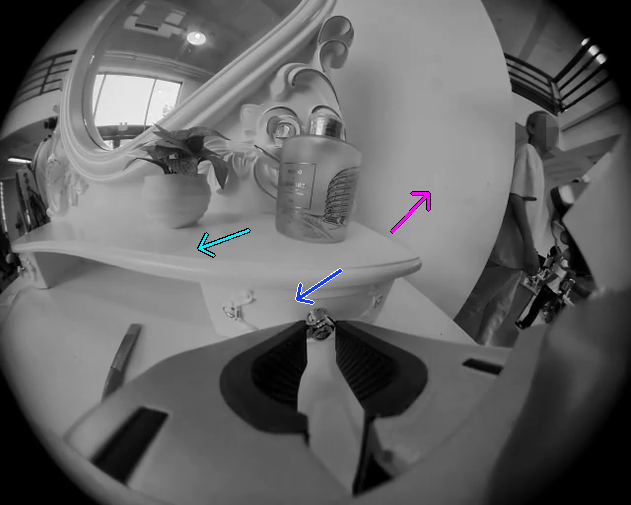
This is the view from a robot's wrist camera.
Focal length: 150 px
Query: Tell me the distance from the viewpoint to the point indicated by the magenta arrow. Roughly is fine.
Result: Approximately 0.34 metres.
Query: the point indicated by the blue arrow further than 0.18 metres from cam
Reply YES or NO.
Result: NO.
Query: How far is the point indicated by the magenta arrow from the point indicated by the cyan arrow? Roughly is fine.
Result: Somewhere around 0.48 metres.
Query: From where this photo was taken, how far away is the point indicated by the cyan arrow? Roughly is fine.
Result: About 0.08 metres from the camera.
